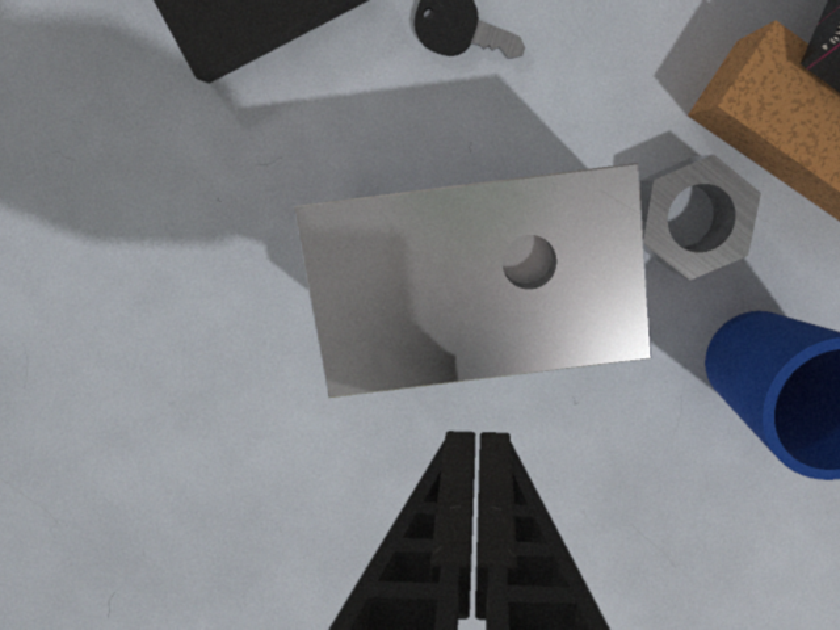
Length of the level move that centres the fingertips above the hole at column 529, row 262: 4.7 centimeters
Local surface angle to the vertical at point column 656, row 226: 90 deg
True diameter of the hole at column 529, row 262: 1.5 centimeters
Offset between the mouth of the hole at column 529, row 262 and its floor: 1.1 centimeters
